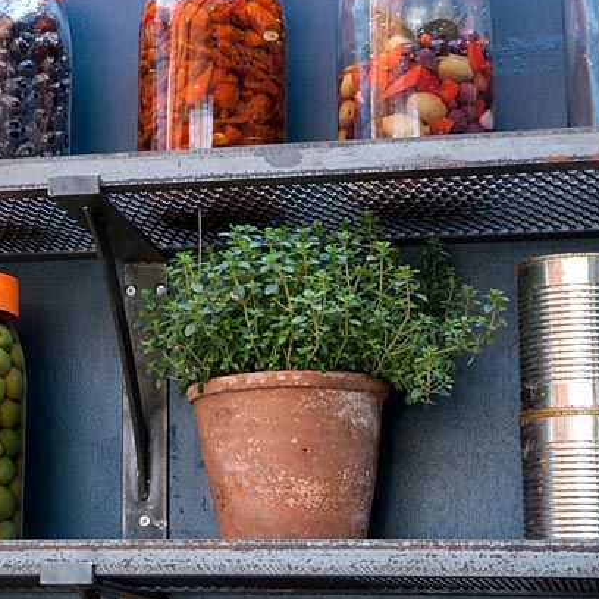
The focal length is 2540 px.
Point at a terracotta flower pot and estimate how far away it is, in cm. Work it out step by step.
Pixel: (291, 452)
Endpoints: (198, 435), (375, 466)
Span in the image = sqrt((375 - 198)^2 + (466 - 435)^2) = 180 px
Real span: about 13.0 cm
Depth = focal length * real span / span in the image = 2540 * 13.0 / 180 = 183.4 cm
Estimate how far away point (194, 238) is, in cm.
202.3
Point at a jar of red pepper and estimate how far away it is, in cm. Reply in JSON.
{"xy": [413, 22], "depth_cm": 192.8}
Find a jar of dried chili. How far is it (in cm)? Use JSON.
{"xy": [212, 38], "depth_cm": 195.6}
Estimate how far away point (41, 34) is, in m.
2.020
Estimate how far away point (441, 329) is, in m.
1.879
